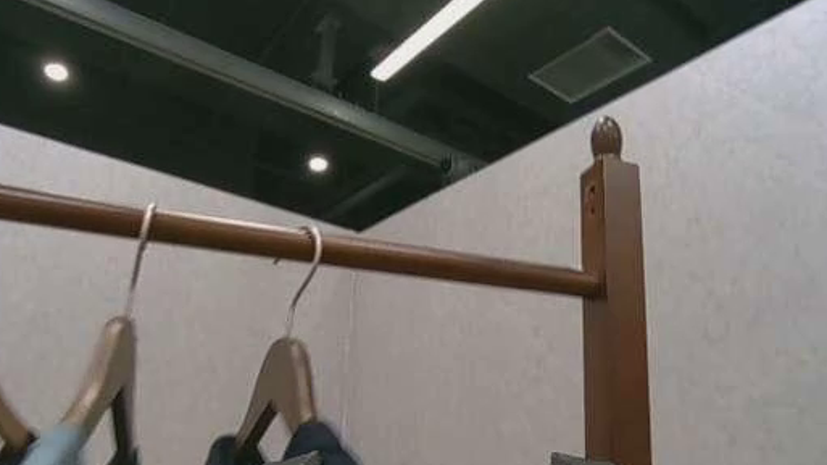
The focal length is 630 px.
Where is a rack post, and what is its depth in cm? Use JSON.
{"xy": [616, 394], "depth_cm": 48.0}
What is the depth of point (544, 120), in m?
4.80
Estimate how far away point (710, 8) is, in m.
3.38
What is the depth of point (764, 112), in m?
1.25
